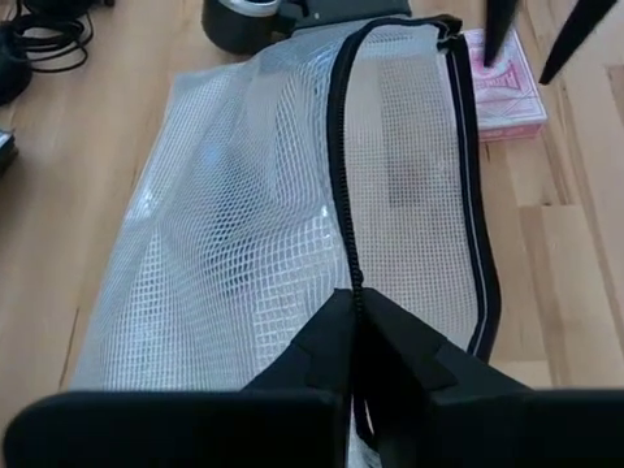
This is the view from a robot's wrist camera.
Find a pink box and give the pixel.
(x=503, y=95)

